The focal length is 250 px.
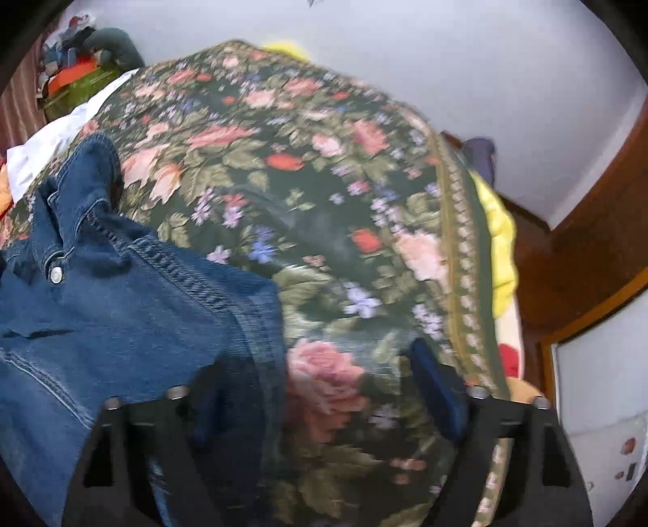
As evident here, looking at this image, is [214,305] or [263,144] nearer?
[214,305]

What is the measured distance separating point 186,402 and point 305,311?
0.266ft

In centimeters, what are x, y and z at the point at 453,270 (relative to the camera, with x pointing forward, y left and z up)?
(19.9, -11.2, 0.2)

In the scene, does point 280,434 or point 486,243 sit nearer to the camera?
point 280,434

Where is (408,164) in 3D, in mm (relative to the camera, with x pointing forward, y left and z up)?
(261, -96, 126)

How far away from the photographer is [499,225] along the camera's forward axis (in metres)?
0.249

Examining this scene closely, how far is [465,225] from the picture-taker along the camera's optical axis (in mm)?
229

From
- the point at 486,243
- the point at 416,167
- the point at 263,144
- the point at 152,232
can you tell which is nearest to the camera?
the point at 152,232

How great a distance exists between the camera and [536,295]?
102.6 cm

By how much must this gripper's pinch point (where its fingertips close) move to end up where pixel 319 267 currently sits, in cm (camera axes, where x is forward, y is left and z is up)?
(1.9, 0.5, 4.0)

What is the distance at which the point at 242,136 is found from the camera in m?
0.190

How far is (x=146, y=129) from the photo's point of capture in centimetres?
27.1

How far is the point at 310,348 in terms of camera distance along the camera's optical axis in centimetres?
12.8

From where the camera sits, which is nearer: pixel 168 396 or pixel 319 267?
pixel 168 396

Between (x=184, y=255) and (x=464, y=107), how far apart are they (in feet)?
4.641

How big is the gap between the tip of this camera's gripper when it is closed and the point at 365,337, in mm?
20

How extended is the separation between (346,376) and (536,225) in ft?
6.871

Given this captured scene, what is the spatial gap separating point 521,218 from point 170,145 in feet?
6.509

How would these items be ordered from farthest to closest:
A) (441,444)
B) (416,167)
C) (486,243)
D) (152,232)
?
(416,167) → (486,243) → (152,232) → (441,444)

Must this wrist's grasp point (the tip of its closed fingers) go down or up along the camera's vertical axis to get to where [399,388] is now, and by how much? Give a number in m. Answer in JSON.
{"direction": "down", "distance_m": 0.026}

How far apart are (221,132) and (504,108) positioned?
1436 mm

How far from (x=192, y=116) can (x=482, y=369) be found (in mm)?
491

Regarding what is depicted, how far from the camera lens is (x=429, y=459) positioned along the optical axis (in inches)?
3.96

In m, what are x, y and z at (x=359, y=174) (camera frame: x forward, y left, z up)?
(0.221, -0.030, 0.093)

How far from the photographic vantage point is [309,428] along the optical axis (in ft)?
0.378

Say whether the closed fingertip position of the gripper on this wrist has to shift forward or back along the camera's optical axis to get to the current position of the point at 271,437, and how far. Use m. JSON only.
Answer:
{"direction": "back", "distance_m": 0.023}

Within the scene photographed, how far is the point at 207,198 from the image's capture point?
0.150 meters
